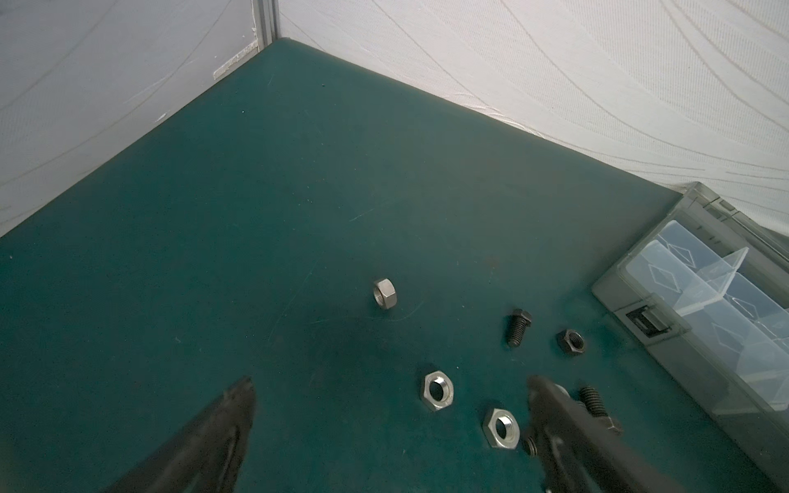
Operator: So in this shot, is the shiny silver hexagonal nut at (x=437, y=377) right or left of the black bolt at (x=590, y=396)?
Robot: left
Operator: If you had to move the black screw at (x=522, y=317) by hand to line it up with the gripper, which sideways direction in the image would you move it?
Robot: left
